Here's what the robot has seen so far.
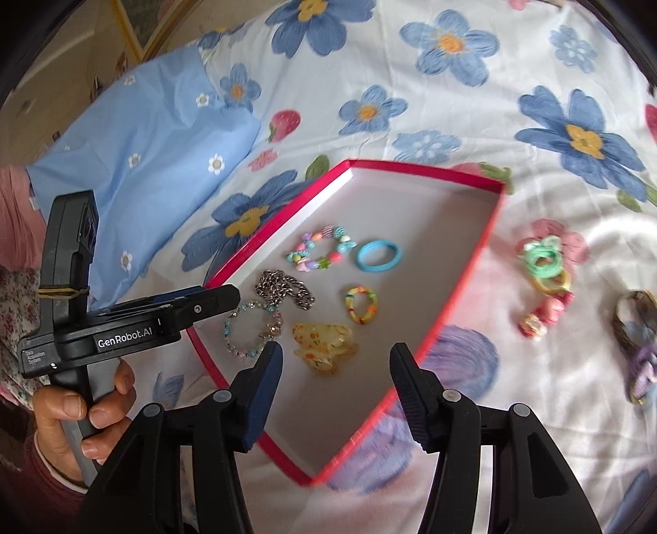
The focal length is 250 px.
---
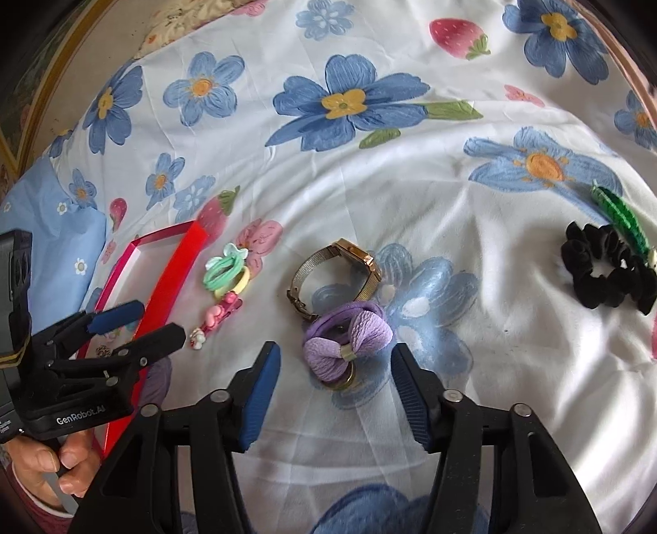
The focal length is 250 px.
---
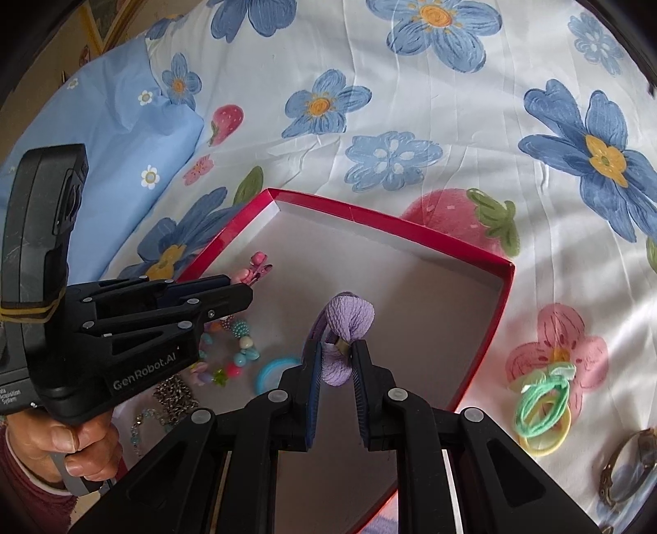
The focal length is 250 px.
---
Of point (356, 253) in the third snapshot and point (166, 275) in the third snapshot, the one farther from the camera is point (166, 275) in the third snapshot.
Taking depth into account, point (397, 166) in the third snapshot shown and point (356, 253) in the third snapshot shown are fourteen centimetres apart.
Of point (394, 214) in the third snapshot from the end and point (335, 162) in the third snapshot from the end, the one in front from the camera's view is point (394, 214) in the third snapshot from the end.
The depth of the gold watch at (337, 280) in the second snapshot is eighteen centimetres.
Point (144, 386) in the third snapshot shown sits seven centimetres from the camera.
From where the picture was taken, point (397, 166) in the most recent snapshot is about twenty-five centimetres away.
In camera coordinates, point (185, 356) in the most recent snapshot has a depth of nine centimetres.
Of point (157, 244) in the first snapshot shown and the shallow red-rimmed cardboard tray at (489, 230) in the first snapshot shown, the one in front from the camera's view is the shallow red-rimmed cardboard tray at (489, 230) in the first snapshot shown.
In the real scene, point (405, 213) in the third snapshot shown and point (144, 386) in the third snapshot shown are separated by twenty-two centimetres, point to point.
